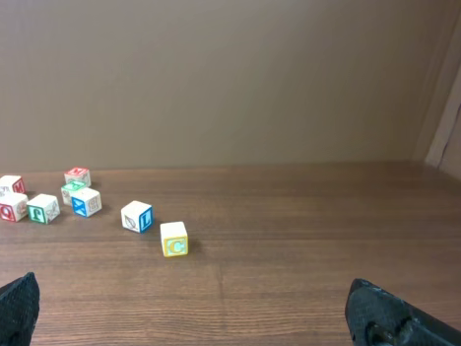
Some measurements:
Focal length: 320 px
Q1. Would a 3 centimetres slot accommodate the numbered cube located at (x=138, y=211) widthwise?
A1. No.

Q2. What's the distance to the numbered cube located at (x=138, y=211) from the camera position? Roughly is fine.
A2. Approximately 17 inches.

